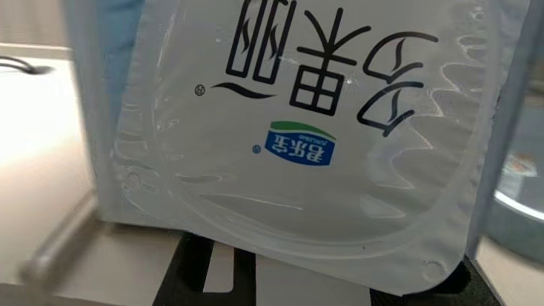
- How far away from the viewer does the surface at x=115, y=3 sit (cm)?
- approx. 49 cm
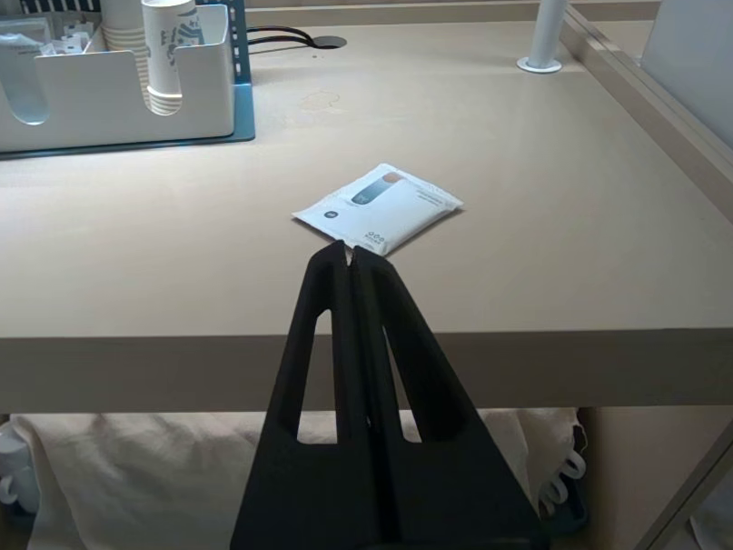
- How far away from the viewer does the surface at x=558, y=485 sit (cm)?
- approx. 82 cm
